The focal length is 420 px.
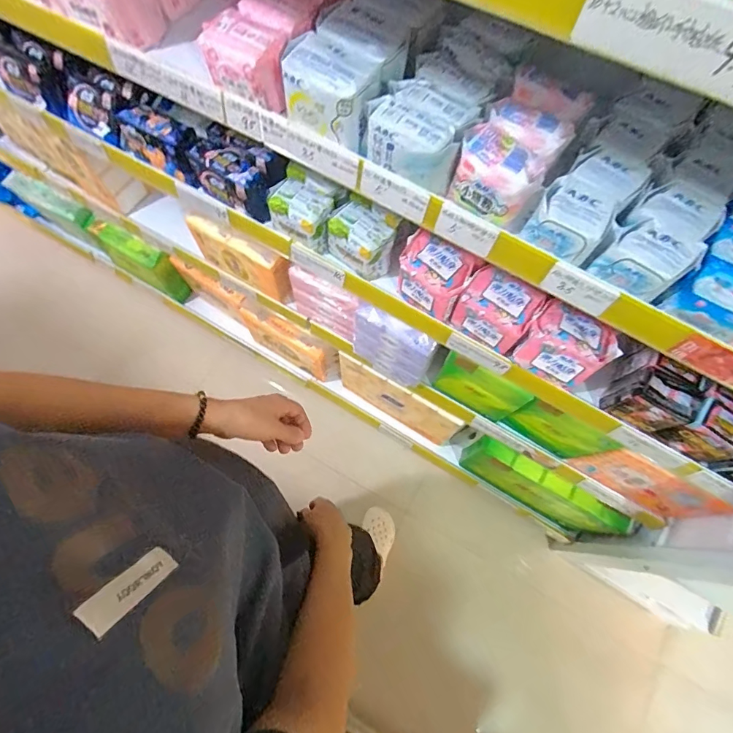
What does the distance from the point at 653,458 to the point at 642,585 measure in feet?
2.128

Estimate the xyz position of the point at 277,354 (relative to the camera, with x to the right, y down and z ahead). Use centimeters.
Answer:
(-27.2, -3.7, 128.4)

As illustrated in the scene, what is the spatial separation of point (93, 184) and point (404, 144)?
97.0 cm

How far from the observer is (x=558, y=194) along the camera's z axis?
433mm

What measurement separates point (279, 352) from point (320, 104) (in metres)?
0.869

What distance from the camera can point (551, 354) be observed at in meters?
0.622

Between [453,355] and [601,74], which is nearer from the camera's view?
[601,74]

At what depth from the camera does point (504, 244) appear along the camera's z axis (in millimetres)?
600

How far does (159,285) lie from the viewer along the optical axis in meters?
1.326

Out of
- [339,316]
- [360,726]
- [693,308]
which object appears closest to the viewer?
[693,308]

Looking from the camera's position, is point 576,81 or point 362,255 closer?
point 576,81

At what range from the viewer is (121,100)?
79.0 cm

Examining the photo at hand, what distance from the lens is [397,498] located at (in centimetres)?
131.9

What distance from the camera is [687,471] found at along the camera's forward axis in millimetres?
661

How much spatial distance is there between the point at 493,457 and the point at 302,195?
706 millimetres

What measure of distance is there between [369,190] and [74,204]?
110.6 cm

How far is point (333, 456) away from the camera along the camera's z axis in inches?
52.30

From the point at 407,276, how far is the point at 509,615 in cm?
111.1

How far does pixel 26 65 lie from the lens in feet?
2.585

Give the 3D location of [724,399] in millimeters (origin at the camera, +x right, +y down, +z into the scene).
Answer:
(499, 46, 587)

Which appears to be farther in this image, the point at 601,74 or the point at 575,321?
the point at 575,321

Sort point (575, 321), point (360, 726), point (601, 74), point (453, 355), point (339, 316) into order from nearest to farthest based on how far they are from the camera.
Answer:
point (601, 74)
point (575, 321)
point (453, 355)
point (339, 316)
point (360, 726)

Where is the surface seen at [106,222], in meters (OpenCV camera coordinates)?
(-0.732, -0.407, 1.189)
